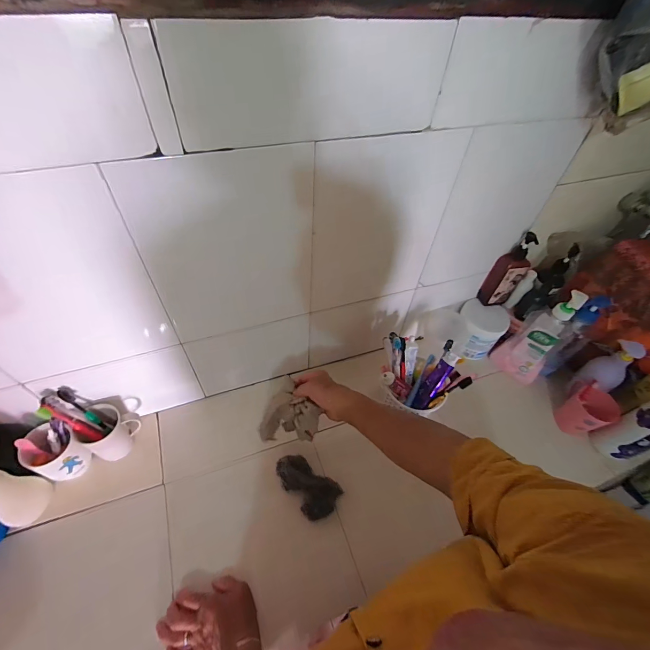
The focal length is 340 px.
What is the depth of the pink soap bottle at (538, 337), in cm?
79.2
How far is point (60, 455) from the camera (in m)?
0.571
